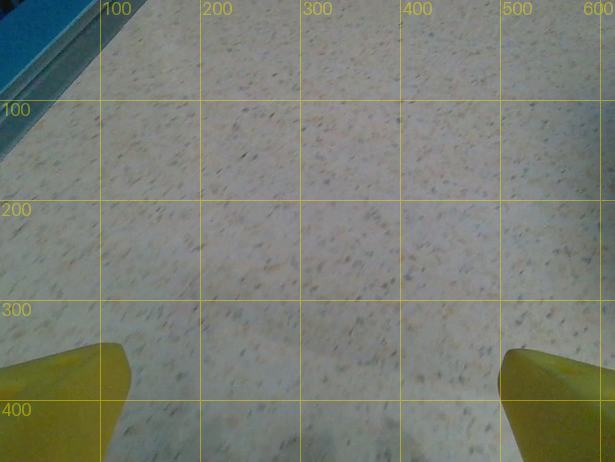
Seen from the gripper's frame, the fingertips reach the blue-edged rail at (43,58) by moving 220 millimetres to the left, 61 millimetres up and 259 millimetres forward.
